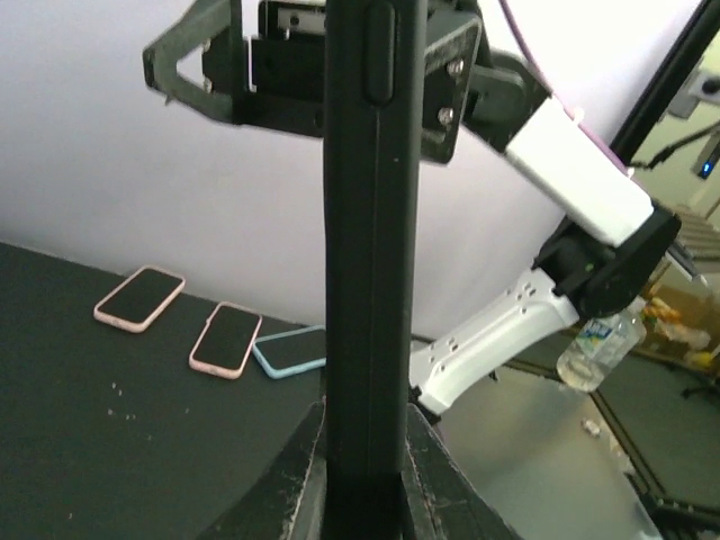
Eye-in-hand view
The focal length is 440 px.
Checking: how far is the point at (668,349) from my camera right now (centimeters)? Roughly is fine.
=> I'd say 324 centimeters.
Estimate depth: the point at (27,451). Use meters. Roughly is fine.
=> Estimated at 0.45 meters.
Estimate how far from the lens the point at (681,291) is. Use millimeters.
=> I'd estimate 3173 millimeters.
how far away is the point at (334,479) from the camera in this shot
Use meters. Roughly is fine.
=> Estimated at 0.06 meters.
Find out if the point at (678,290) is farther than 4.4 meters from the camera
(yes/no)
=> No.
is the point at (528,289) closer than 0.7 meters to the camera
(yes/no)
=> Yes.
